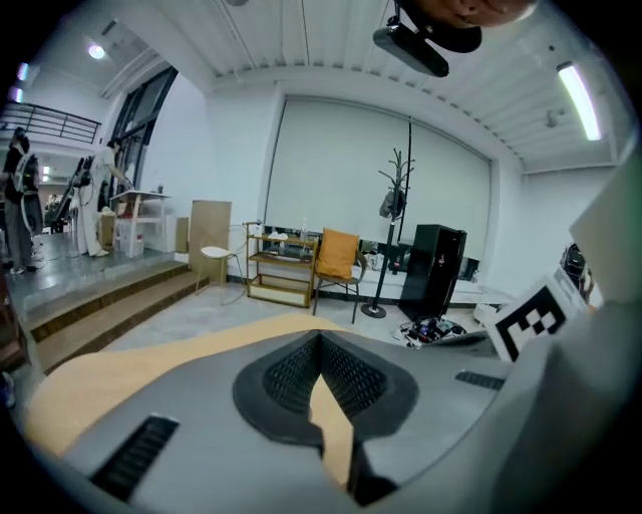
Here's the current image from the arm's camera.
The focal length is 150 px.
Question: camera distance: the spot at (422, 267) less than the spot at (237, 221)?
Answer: yes

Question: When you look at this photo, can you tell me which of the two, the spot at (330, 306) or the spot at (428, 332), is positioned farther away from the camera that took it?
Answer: the spot at (330, 306)

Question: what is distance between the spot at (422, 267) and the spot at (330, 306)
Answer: approx. 1.08 m

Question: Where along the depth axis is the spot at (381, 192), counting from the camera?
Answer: approx. 1.71 m

